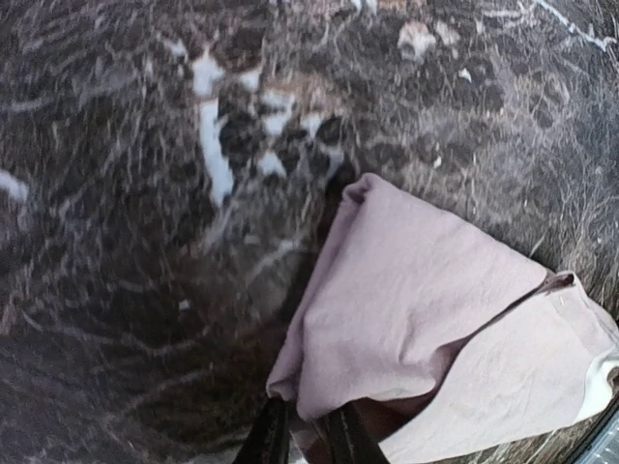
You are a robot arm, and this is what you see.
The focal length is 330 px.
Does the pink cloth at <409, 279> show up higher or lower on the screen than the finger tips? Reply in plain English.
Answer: In the 2D image, the pink cloth at <409, 279> appears higher than the finger tips.
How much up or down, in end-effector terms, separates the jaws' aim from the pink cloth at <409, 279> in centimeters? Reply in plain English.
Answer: In the eye-in-hand camera, the up/down gap between the gripper's aim and the pink cloth at <409, 279> is 3.4 cm up.
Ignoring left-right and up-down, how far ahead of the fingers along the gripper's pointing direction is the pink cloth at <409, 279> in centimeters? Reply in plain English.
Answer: Depth-wise, along the approach, the pink cloth at <409, 279> lies in front of the fingers by 2.2 cm.
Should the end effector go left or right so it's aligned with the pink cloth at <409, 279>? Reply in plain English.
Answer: Relative to the gripper, the pink cloth at <409, 279> is on the right.
